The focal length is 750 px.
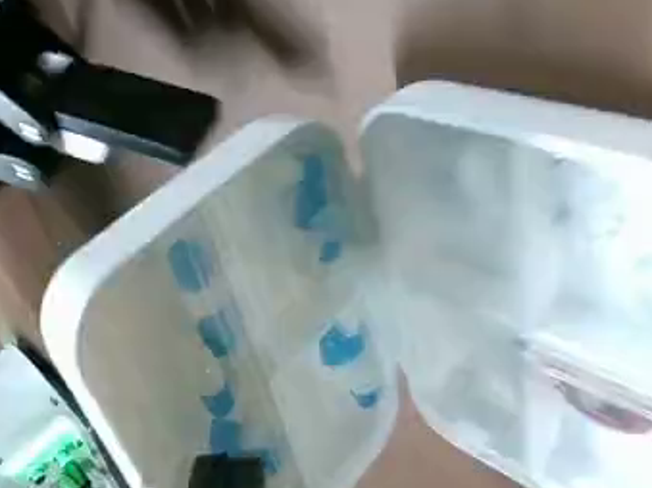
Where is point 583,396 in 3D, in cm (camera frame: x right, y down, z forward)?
(5.5, 3.3, 16.5)

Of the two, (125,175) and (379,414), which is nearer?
(379,414)

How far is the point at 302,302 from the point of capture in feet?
0.570

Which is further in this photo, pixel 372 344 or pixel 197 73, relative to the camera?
pixel 197 73

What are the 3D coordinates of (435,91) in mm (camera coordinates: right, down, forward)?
(21, -30, 145)

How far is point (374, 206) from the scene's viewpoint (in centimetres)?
17.4

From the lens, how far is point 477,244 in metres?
0.157

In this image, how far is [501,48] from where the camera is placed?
0.478ft

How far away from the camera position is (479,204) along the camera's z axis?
14.9cm

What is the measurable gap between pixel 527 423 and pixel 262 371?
0.065 m

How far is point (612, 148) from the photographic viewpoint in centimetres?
12.0

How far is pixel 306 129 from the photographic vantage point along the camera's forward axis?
165 mm

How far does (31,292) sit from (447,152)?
532 mm

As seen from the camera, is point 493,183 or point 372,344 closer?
point 493,183

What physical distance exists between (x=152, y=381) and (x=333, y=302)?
50mm

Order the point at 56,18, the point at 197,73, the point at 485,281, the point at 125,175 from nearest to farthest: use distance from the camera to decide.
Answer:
the point at 485,281 < the point at 197,73 < the point at 56,18 < the point at 125,175

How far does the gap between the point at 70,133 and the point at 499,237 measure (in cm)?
11.6

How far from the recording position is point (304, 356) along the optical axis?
17.8 cm

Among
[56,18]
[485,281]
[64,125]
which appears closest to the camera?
[485,281]

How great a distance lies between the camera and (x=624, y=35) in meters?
0.128

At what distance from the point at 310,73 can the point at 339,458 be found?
0.328 ft

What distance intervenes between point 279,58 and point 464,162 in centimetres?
7.1

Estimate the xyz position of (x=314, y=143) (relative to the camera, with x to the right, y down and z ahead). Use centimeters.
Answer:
(-0.3, -2.3, 16.7)
